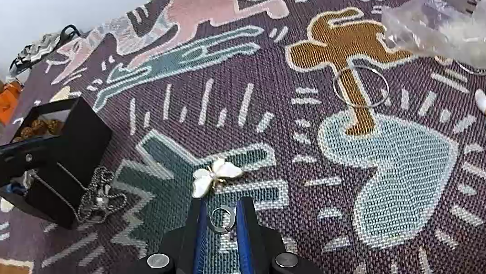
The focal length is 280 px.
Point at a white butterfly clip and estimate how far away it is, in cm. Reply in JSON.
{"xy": [223, 170], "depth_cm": 20.9}
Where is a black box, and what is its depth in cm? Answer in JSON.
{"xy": [53, 196], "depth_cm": 21.3}
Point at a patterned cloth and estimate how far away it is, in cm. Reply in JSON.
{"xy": [406, 190], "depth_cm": 15.6}
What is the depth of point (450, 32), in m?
0.189
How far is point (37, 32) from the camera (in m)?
1.677
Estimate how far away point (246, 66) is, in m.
0.287
